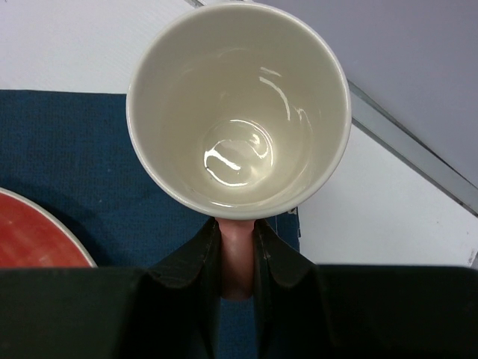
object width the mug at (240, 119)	0.079 meters
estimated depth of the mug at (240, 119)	0.150 meters
